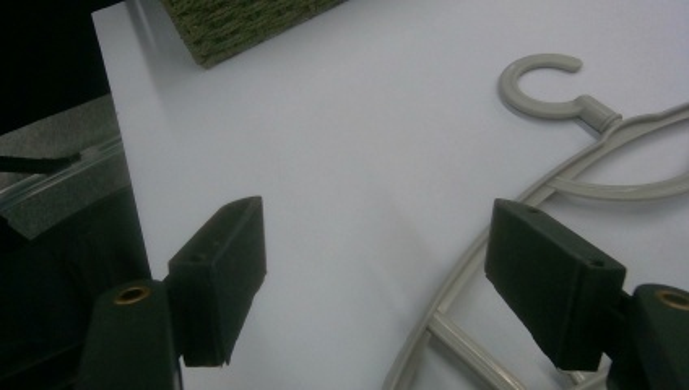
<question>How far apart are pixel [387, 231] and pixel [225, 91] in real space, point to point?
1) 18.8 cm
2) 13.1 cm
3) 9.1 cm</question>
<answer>1</answer>
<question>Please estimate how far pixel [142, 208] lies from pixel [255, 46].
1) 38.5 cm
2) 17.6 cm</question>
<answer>2</answer>
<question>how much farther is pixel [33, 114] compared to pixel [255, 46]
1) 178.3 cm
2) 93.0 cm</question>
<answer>2</answer>
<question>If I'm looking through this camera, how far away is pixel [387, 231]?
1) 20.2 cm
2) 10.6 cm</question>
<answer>1</answer>
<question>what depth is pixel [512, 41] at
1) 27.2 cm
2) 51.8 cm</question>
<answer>1</answer>
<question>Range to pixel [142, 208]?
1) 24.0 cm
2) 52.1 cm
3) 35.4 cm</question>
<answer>1</answer>
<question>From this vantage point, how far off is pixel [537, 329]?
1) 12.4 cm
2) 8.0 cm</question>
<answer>2</answer>
